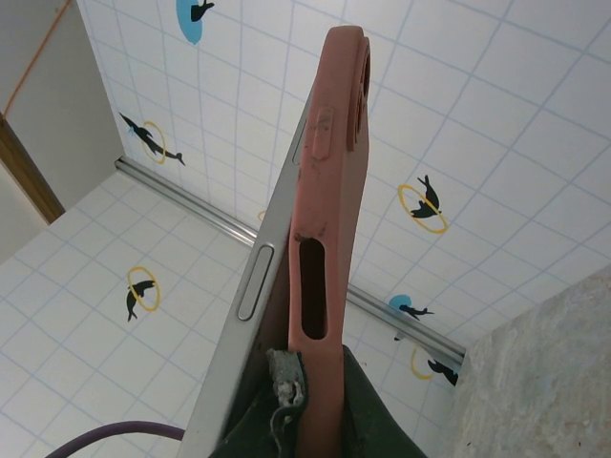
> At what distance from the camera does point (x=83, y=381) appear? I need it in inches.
I'd estimate 27.4 in.
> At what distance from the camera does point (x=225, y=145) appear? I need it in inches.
I'd estimate 28.8 in.
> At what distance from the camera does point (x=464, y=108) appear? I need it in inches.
I'd estimate 17.8 in.
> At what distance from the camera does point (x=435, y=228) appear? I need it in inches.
I'd estimate 24.3 in.
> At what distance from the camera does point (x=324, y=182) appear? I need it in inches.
I'd estimate 3.5 in.
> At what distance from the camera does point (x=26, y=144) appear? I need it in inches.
I'd estimate 69.8 in.
